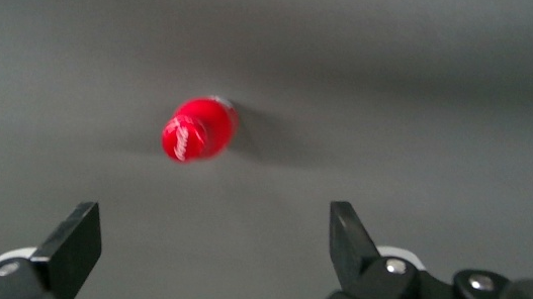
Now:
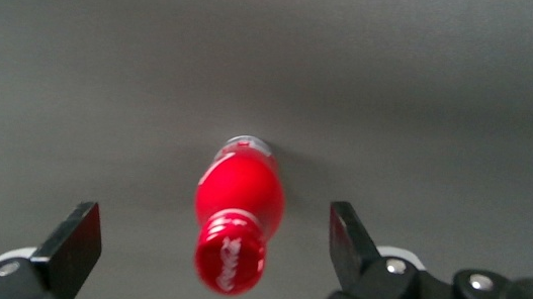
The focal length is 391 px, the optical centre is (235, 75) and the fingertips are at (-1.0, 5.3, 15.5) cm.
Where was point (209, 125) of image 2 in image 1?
[189, 90]
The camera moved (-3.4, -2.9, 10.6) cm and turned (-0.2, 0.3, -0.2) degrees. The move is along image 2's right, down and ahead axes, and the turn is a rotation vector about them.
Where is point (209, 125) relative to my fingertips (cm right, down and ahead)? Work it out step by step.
Match in image 1: (189, 90)
Lens distortion: small
Without the rotation = (189, 90) rotated by (0.2, -0.3, 0.2) degrees = (187, 88)
Parallax in y = 88 - 125 = -37 px
Pixels from centre = 88 - 75 = 13 px
Depth = (focal length · move down - pixels from centre · move ahead) / parallax = (391 · (-2.9) - 13 · 10.6) / (-37) = (-1133.9 - 137.8) / (-37) = -1271.7 / (-37) = 34.4 cm
Right of the camera = (x - centre x) · depth / focal length = (209 - 235) · 34.4 / 391 = -2.3 cm
Down from the camera = (y - centre y) · depth / focal length = (125 - 75) · 34.4 / 391 = 4.4 cm
Offset = (right, down, depth) - fingertips = (-2.3, 4.4, 34.4) - (-1.0, 5.3, 15.5) = (-1.3, -0.9, 18.9) cm
Between the fingers? no
